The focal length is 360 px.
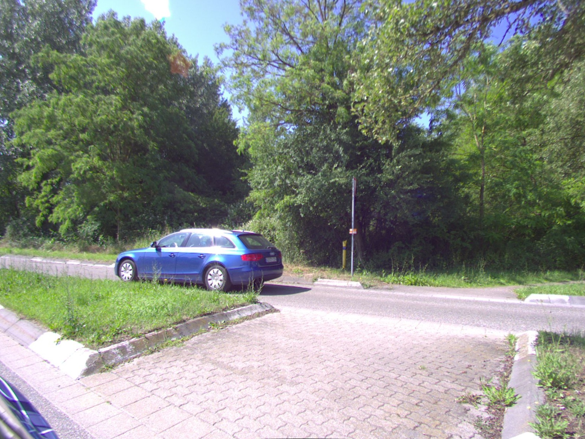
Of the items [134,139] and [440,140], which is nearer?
[440,140]

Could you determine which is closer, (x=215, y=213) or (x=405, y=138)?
(x=405, y=138)

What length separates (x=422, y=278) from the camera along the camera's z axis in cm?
1011

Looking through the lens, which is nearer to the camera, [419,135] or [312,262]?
[312,262]

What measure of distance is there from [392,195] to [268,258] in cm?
554

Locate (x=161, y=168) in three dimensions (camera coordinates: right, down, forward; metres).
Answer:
(-8.82, -3.35, 24.98)

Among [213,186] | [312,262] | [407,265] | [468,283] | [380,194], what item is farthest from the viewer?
[213,186]

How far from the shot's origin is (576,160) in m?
9.62

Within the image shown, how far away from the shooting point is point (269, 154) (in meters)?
14.0

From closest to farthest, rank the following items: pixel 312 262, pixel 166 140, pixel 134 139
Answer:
pixel 312 262, pixel 134 139, pixel 166 140

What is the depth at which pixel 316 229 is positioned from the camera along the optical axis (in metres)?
15.1

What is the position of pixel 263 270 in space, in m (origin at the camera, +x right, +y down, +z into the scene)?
(-0.59, 1.02, 7.60)

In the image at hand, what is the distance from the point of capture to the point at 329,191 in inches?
461

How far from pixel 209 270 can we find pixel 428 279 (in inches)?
240

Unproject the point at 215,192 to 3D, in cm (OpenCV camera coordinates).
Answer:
(-560, -193, 2685)

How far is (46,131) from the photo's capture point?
23133mm

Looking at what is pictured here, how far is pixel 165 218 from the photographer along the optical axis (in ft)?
69.6

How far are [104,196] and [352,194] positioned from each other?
48.8 ft

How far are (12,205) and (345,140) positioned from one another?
2894 centimetres

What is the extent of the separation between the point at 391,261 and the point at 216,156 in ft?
70.4

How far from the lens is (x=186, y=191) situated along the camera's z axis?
25042 millimetres

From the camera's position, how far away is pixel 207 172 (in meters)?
29.6

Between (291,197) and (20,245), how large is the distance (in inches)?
899
